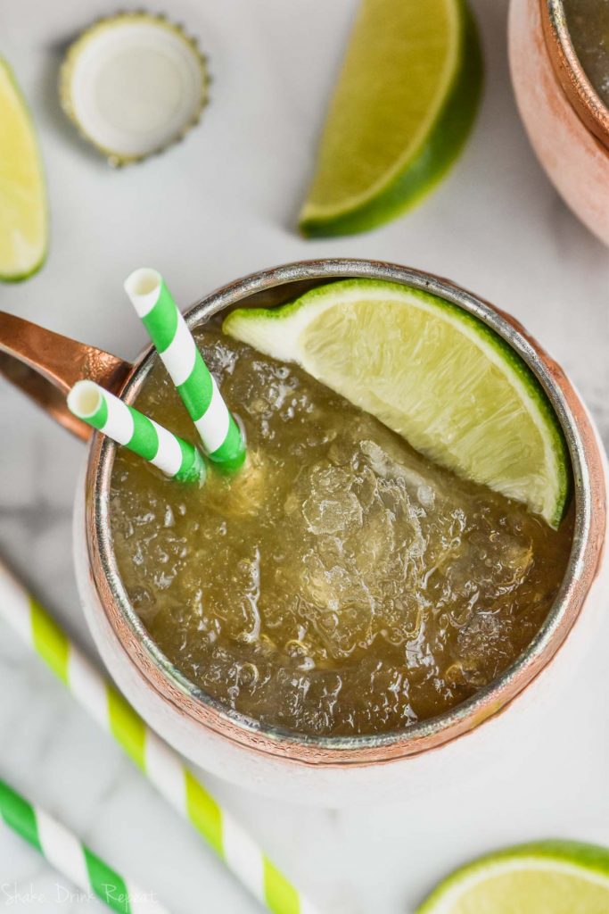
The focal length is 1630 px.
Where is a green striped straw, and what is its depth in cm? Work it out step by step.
Location: (187, 368)
Edges: (136, 270), (236, 468)
Span in the image = sqrt((236 - 136)^2 + (468 - 270)^2) = 222 px
Physical span ≈ 3.3 cm
Distance = focal length * physical span / span in the image = 1630 * 3.3 / 222 = 24.2 cm
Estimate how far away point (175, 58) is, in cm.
34.8
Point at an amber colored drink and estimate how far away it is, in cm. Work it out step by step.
Location: (327, 562)
Edges: (115, 474), (528, 643)
Span in the image = sqrt((528 - 115)^2 + (643 - 474)^2) = 446 px
Physical span ≈ 7.2 cm
Distance = focal length * physical span / span in the image = 1630 * 7.2 / 446 = 26.3 cm
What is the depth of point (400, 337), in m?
0.269
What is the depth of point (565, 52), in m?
0.283
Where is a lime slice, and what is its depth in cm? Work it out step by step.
Location: (426, 381)
Edges: (237, 310), (566, 466)
Span in the image = sqrt((566 - 237)^2 + (466 - 310)^2) = 364 px
Physical span ≈ 6.0 cm
Distance = focal length * physical span / span in the image = 1630 * 6.0 / 364 = 26.9 cm
